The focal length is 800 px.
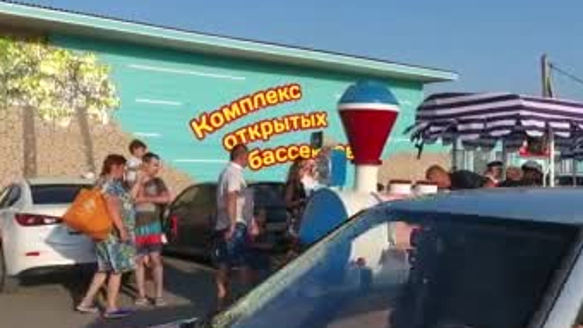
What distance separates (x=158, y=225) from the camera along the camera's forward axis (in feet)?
30.8

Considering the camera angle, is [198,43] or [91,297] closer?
[91,297]

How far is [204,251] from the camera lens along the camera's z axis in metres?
12.6

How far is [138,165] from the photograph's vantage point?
9.73 metres

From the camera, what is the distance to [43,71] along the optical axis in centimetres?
1514

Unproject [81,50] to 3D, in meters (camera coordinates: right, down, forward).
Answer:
(-4.01, -2.17, 15.56)

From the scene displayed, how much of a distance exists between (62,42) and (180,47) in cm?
237

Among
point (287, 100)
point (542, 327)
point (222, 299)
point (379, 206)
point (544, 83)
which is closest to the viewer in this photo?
point (542, 327)

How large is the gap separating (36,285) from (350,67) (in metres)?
10.6

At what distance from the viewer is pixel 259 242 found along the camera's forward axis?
9.18 meters

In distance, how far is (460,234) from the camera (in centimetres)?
263

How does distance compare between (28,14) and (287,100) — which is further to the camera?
(287,100)

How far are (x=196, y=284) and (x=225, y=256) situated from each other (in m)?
2.56

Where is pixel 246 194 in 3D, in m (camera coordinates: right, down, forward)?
(-0.48, 0.33, 8.56)

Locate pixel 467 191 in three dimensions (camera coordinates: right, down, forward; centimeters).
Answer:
(68, 11, 307)

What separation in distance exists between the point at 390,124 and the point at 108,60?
983 cm

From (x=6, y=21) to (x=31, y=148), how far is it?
2.32 metres

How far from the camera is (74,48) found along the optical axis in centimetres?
1550

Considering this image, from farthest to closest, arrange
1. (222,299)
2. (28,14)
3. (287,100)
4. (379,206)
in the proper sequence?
1. (287,100)
2. (28,14)
3. (222,299)
4. (379,206)

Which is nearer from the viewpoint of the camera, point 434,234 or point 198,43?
point 434,234

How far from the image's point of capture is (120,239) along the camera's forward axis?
862cm

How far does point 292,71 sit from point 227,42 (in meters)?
2.61

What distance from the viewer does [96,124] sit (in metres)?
15.8
